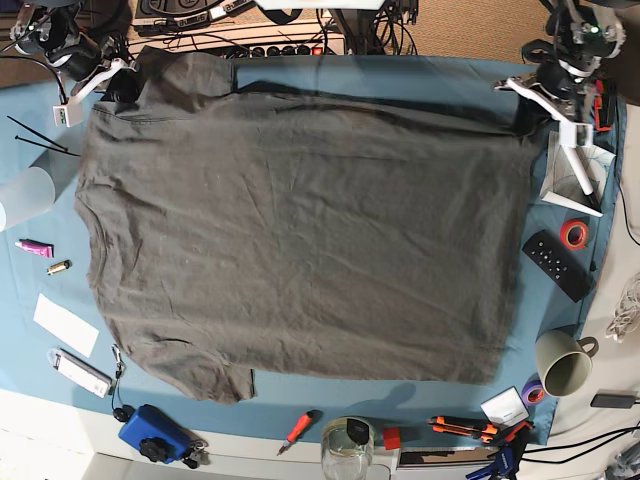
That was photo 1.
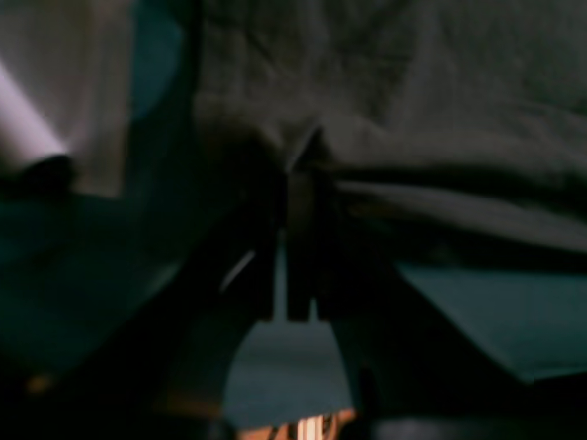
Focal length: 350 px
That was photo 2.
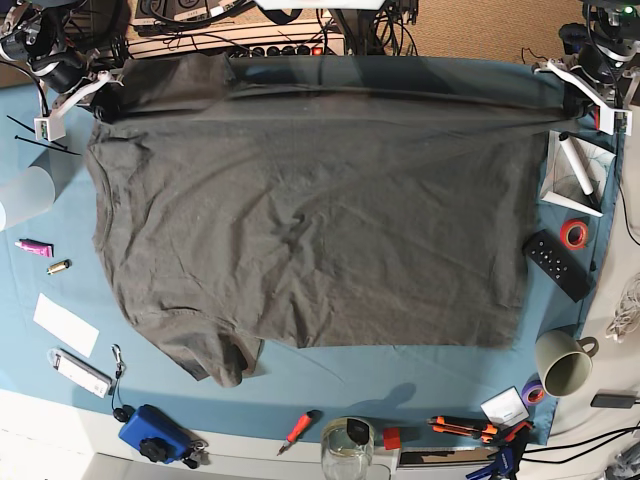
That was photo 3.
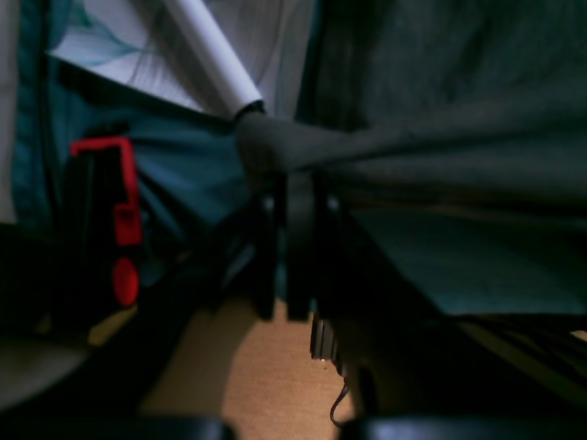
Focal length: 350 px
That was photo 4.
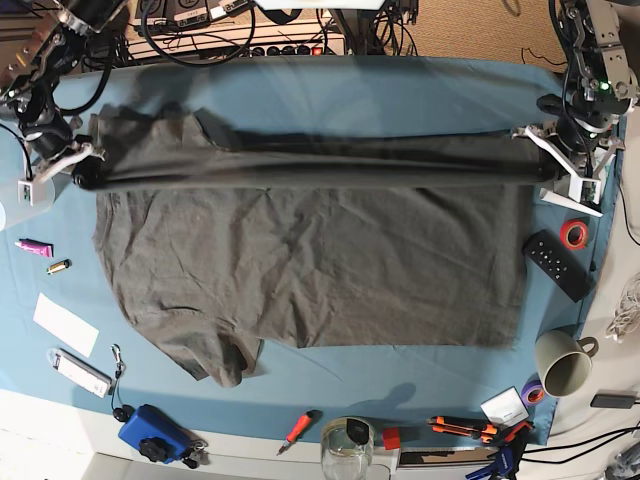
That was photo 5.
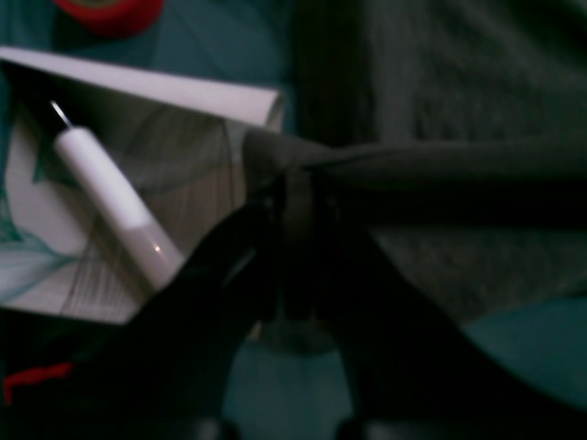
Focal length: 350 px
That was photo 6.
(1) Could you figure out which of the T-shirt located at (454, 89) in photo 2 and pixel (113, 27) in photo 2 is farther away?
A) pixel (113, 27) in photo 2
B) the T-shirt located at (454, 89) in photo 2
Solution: B)
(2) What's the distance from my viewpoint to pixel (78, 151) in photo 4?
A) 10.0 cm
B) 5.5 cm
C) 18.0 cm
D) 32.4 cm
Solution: C)
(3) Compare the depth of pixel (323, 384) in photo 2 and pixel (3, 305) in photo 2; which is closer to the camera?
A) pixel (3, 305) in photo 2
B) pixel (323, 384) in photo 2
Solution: A)
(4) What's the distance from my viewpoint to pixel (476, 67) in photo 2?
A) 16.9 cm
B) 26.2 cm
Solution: A)
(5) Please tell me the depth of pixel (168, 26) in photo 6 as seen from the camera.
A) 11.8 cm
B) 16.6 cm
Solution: B)
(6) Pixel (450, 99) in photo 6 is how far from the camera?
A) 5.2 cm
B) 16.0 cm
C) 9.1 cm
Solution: B)
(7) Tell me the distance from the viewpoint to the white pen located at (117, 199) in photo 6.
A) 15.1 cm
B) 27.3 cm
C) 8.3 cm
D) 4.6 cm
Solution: A)
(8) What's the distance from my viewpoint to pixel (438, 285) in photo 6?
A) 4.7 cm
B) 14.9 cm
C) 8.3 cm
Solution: B)
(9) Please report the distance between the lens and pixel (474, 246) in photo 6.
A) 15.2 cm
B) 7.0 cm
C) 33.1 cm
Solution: A)
